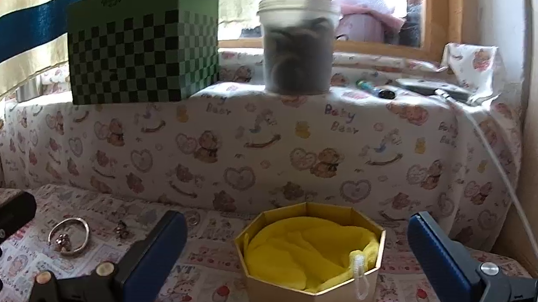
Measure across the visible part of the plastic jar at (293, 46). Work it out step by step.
Actual size ≈ 7.6 cm
Edges: (263, 46), (333, 46)
Apparent size = 333 - 263 = 70 px
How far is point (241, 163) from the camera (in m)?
0.28
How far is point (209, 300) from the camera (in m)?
0.17
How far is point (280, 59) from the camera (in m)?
0.27
